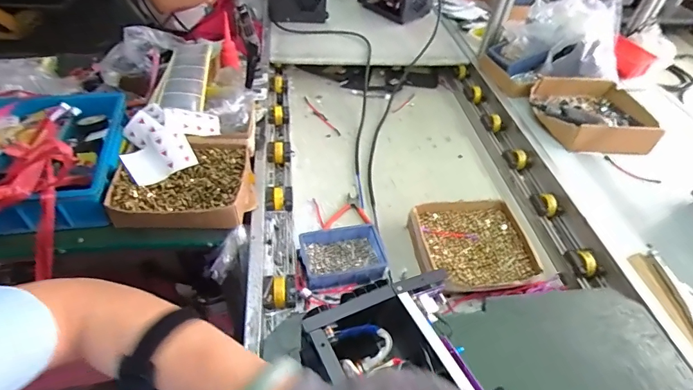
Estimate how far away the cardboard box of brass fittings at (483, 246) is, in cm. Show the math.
Endpoints: (414, 251), (535, 252)
Actual size ≈ 23.9 cm
Apparent size = √((535 - 414)² + (252 - 251)²) = 121 px
Focal length ≈ 400 px
Depth = focal length · actual size / apparent size = 400 · 23.9 / 121 = 79.0 cm
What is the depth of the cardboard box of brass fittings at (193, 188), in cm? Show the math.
Endpoints: (105, 193), (256, 193)
Actual size ≈ 26.9 cm
Apparent size = 256 - 105 = 151 px
Depth = focal length · actual size / apparent size = 400 · 26.9 / 151 = 71.3 cm
